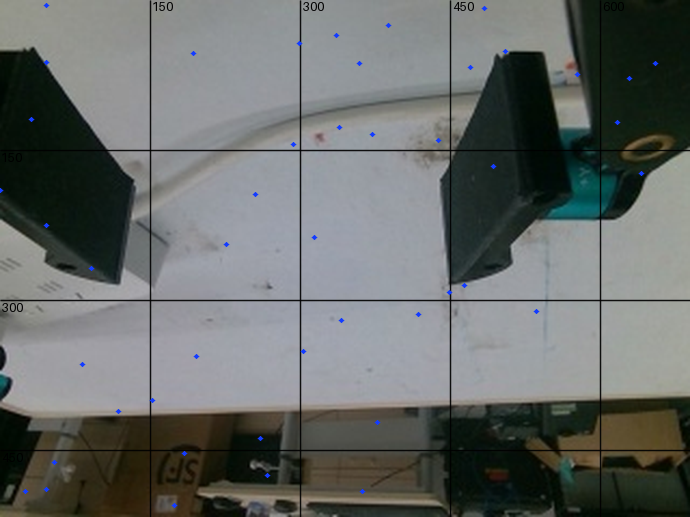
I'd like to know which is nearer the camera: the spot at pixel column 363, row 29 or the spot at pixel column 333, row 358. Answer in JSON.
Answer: {"result": "spot at pixel column 363, row 29"}
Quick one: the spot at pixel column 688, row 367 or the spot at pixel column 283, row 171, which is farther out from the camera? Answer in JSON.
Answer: {"result": "spot at pixel column 688, row 367"}
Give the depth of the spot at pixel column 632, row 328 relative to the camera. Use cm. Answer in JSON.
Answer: {"result_cm": 32.7}
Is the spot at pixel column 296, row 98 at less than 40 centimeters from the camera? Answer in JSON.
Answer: {"result": true}
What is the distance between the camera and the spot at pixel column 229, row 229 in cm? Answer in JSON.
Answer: {"result_cm": 25.8}
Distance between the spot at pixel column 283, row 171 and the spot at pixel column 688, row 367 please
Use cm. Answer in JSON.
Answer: {"result_cm": 36.0}
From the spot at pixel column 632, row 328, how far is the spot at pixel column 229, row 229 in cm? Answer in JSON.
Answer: {"result_cm": 27.8}
